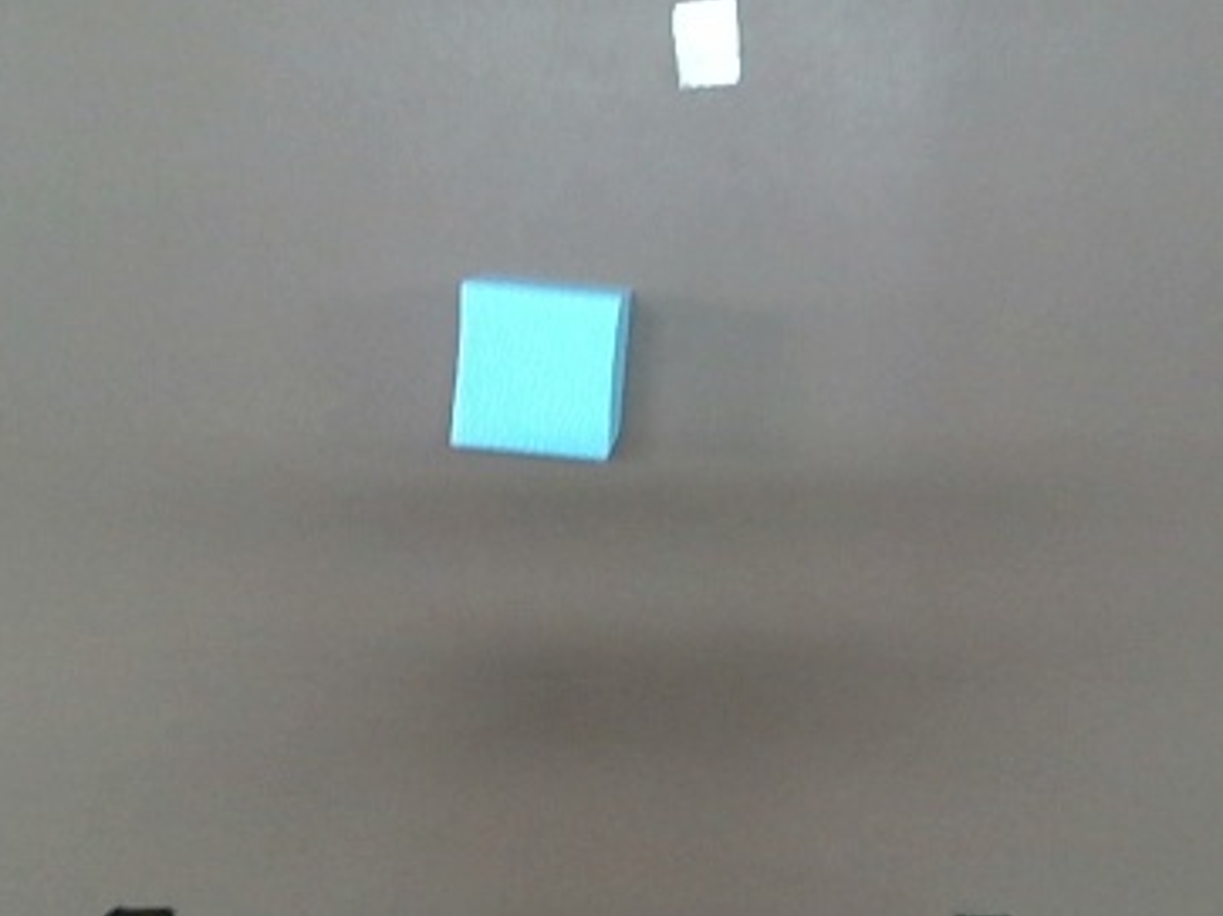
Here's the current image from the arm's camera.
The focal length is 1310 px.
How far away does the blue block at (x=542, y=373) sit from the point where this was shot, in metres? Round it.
0.49 m.

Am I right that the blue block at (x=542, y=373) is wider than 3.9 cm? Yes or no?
Yes.

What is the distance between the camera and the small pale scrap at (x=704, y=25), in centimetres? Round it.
52 cm.

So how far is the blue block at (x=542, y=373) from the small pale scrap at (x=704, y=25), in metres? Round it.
0.16 m.

